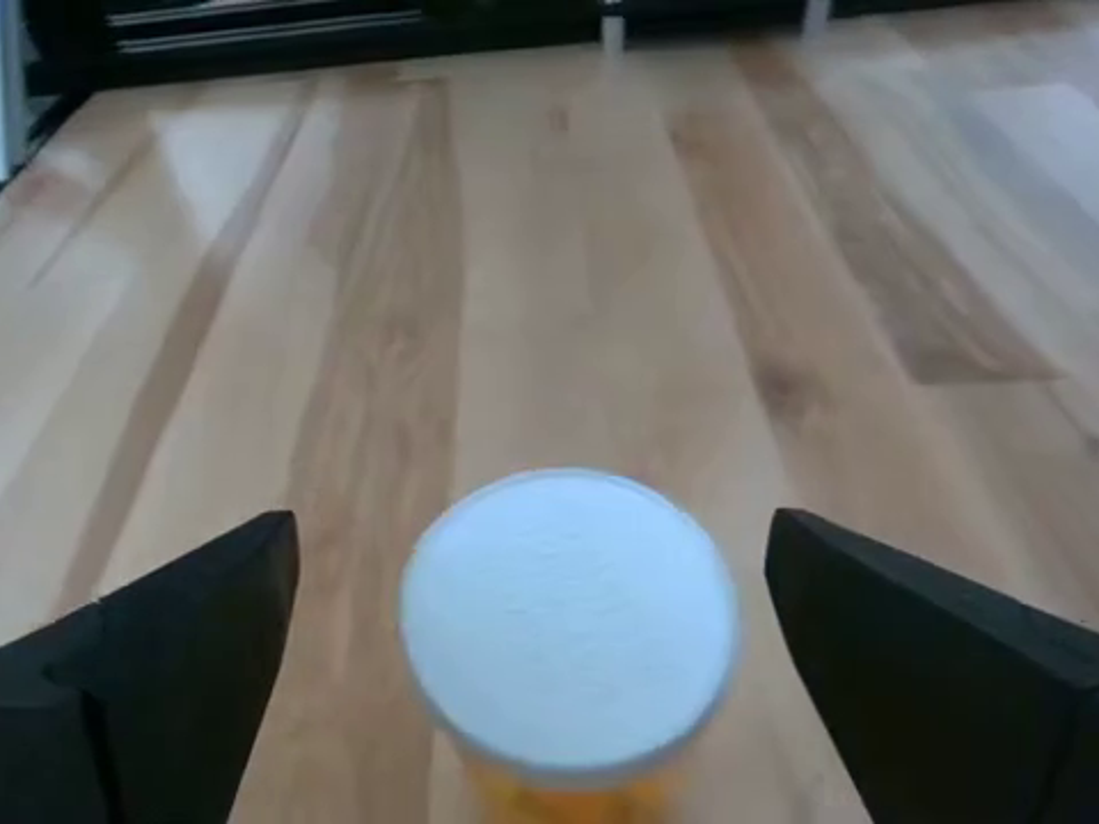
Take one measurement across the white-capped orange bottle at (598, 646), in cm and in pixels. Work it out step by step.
Actual size ~ 4.1 cm
Opposite edges: (406, 646), (736, 646)
Size in pixels = 736 - 406 = 330 px
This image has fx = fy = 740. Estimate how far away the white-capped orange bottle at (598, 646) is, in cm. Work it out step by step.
Depth = focal length * actual size / size in pixels = 740 * 4.1 / 330 = 9.2 cm
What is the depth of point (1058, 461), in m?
0.185
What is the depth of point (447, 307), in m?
0.259
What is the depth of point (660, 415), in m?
0.211
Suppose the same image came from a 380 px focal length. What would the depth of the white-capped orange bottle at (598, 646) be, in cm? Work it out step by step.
Depth = focal length * actual size / size in pixels = 380 * 4.1 / 330 = 4.7 cm
